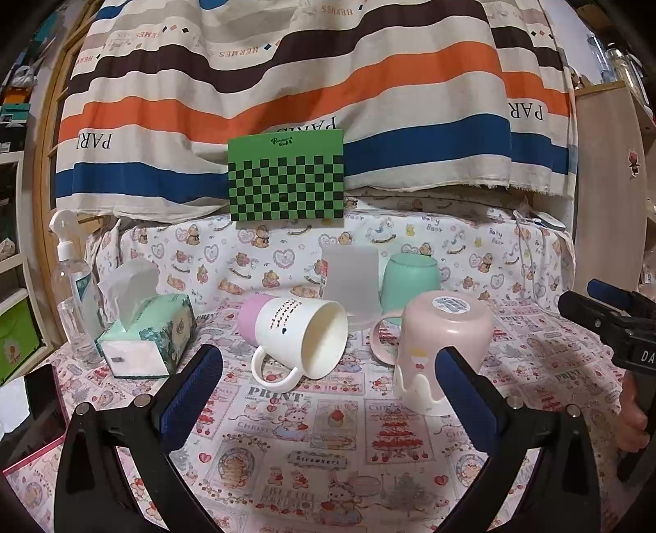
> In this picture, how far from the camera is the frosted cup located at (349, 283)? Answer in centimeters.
Depth: 34 centimeters.
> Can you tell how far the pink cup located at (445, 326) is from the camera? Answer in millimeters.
Looks like 167 millimeters.
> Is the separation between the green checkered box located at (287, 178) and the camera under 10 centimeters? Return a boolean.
false
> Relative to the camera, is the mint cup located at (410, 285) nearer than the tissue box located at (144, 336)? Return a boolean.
false
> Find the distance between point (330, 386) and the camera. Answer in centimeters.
Close to 23 centimeters.
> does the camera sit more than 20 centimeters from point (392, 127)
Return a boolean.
true
